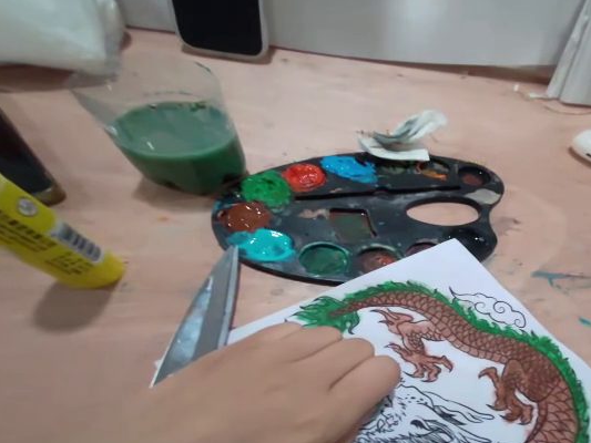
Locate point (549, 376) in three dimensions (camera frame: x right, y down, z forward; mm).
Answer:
(143, 115, 153)

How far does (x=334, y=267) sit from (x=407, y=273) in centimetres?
4.7

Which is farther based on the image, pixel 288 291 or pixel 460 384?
pixel 288 291

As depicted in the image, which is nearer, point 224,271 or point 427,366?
point 427,366

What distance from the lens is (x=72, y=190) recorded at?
0.939ft

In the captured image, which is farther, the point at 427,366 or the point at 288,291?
the point at 288,291

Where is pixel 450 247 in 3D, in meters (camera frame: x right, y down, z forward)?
(0.103, 0.020, 0.224)

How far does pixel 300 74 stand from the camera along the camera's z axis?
398 mm

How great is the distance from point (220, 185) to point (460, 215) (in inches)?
6.78

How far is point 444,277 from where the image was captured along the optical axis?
0.207 metres

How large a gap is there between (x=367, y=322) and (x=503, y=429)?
0.108m

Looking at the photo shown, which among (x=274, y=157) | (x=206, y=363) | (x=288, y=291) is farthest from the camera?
(x=274, y=157)

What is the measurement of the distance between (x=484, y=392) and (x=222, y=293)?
0.165 metres

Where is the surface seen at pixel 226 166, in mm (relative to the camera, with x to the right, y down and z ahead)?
(-40, -45, 271)

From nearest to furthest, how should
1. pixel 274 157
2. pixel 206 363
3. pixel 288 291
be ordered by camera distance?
pixel 206 363
pixel 288 291
pixel 274 157

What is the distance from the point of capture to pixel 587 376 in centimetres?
15.0

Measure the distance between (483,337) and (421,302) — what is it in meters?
0.048

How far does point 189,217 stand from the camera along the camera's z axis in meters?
0.266

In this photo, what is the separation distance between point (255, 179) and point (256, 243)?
0.069 meters

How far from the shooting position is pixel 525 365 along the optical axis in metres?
0.161

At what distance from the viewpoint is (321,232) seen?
241 mm

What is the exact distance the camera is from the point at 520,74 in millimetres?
409

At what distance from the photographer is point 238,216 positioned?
255mm
